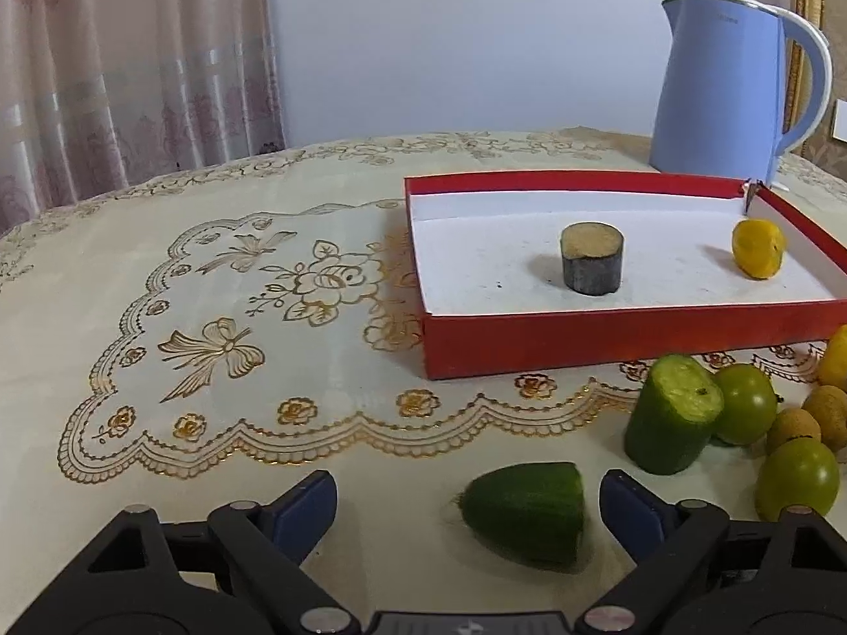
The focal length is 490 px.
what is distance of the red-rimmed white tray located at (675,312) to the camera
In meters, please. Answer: 0.211 m.
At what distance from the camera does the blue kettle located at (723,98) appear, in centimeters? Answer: 40.9 cm.
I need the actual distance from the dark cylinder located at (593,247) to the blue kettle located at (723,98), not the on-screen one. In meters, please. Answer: 0.335 m.
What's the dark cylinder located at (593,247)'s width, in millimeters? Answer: 33 mm.
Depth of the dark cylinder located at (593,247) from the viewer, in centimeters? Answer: 25.4 cm.
